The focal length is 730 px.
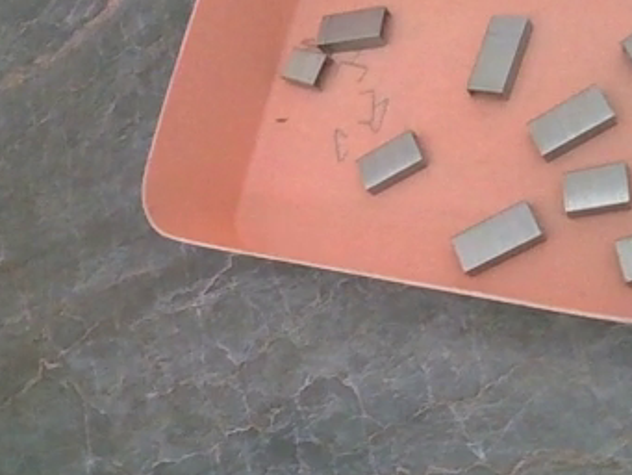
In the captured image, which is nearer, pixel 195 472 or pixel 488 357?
pixel 488 357

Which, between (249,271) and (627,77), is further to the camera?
(249,271)

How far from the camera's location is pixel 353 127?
0.26 m

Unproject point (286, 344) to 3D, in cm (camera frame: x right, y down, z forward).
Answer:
(-1.0, 3.7, 25.1)

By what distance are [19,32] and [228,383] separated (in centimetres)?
24.8

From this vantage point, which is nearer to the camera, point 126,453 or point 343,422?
point 343,422

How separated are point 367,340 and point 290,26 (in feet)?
0.43

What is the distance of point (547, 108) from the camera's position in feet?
0.73

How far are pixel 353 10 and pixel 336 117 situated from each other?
0.04 meters

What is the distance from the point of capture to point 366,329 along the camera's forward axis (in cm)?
23.7

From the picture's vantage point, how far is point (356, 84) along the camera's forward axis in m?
0.27

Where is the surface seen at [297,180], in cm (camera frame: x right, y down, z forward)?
(-0.7, -2.0, 26.7)

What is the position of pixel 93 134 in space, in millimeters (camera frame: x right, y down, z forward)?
(-103, -47, 338)

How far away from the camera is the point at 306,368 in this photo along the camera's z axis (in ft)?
0.80

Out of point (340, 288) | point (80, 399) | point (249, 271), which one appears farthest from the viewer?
point (80, 399)

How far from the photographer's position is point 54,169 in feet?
1.14

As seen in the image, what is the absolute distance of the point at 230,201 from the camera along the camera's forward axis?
0.901 ft

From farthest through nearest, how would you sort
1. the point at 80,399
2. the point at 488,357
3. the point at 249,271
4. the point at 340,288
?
the point at 80,399
the point at 249,271
the point at 340,288
the point at 488,357

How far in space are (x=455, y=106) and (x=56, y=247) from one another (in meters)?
0.19

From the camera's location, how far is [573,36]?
226 millimetres

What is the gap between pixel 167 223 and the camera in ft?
0.79

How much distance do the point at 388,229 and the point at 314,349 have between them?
0.05 m

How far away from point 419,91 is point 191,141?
81 mm
